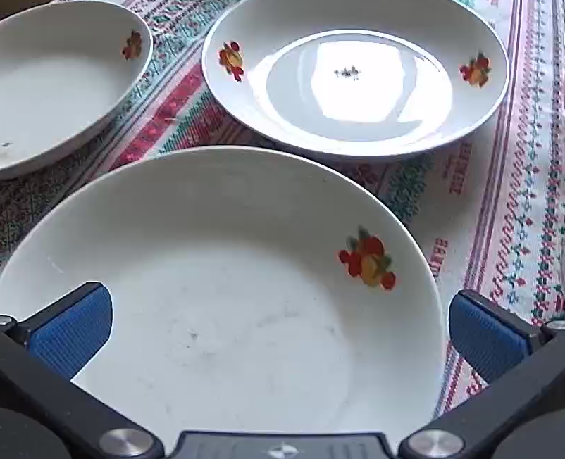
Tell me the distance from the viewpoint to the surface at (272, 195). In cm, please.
I'd say 23.9cm.
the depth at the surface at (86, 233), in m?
Depth: 0.231m.
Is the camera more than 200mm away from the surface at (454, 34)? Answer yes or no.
Yes
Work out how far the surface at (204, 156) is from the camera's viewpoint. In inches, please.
Somewhere near 9.5in.
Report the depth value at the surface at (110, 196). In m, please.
Its depth is about 0.236m.
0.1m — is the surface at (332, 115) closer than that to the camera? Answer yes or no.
No
